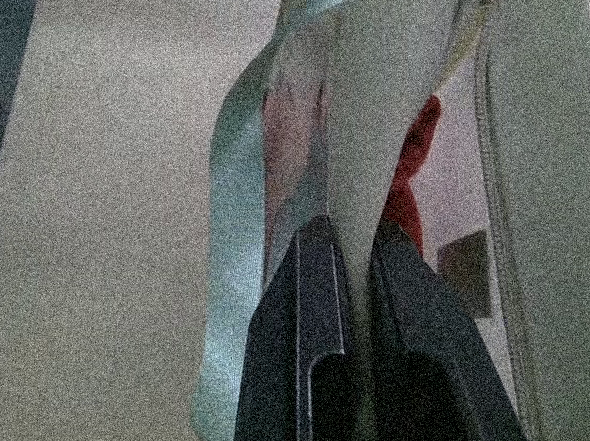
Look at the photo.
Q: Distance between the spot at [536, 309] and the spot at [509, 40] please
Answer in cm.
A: The Euclidean distance from the spot at [536, 309] to the spot at [509, 40] measures 6.2 centimetres.
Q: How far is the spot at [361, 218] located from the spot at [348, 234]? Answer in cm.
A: The estimated distance from the spot at [348, 234] to the spot at [361, 218] is 0.4 centimetres.
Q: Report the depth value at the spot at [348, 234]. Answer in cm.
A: The range from the camera to the spot at [348, 234] is 7.4 centimetres.
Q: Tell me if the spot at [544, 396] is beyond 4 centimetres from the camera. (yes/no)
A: yes
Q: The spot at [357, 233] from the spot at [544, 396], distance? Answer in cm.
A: The 3D distance between the spot at [357, 233] and the spot at [544, 396] comes to 4.8 centimetres.
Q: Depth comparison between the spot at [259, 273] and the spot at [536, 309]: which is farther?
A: Given the spot at [259, 273] and the spot at [536, 309], the farther one from the lens is the spot at [259, 273].
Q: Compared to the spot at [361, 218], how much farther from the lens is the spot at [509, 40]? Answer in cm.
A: Depth-wise, the spot at [509, 40] exceeds the spot at [361, 218] by 2.0 centimetres.
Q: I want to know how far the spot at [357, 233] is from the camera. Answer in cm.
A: The depth of the spot at [357, 233] is 7.4 centimetres.
